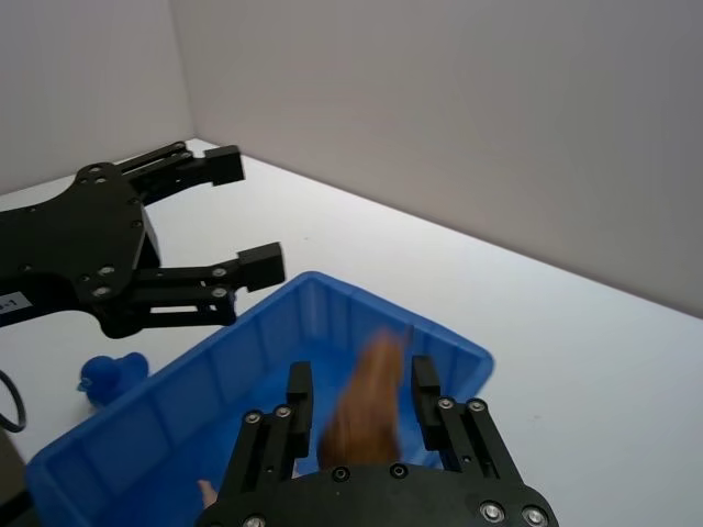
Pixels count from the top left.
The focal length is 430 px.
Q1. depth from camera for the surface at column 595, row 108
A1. Around 41.5 centimetres.

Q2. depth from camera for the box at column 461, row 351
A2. Around 30.8 centimetres.

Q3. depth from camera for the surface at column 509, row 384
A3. Around 36.6 centimetres.

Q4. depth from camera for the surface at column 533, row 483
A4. Around 29.6 centimetres.

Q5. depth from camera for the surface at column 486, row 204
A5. Around 53.5 centimetres.

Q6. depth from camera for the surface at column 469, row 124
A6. Around 50.3 centimetres.

